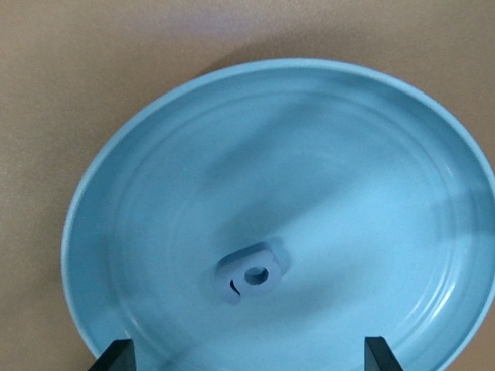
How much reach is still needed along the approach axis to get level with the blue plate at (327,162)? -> 20 mm
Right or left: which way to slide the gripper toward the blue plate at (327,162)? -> Right
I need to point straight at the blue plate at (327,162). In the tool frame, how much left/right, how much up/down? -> 34 mm to the right / 76 mm up
